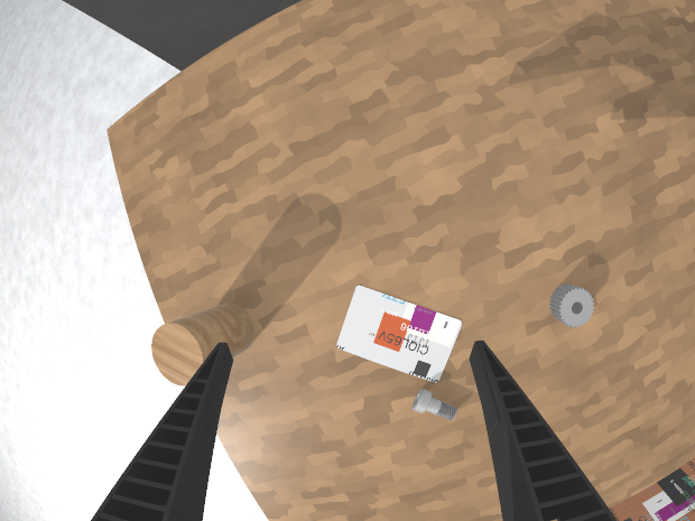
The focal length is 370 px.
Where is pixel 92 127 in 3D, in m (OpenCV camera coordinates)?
(-0.969, -0.504, 1.118)

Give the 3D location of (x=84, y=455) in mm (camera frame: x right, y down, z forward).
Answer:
(-1226, 909, 1262)

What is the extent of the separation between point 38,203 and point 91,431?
1.01 meters

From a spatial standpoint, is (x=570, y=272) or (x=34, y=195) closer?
(x=570, y=272)

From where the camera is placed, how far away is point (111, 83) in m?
1.09

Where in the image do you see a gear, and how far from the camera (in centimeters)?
(565, 301), 23.2 centimeters

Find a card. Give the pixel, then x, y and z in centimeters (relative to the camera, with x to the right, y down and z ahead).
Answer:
[398, 334], at (3.9, 5.7, 27.9)

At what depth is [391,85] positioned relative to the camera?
26.8 cm

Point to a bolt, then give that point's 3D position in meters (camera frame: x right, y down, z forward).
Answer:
(433, 406), at (0.065, 0.111, 0.263)

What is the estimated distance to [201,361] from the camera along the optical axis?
0.732ft

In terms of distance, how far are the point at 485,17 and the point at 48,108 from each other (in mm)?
1778

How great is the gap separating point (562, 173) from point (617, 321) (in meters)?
0.13

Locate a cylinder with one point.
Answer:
(198,338)

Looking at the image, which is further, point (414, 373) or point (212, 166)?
point (212, 166)

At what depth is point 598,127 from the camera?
23.8 centimetres

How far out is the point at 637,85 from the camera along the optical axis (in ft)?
0.74

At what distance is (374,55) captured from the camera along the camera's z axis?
26.8 cm

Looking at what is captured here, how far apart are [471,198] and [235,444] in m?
0.30

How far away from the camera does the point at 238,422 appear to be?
12.34 inches

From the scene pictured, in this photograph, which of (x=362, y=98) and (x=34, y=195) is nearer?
(x=362, y=98)

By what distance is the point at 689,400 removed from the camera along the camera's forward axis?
22.9cm
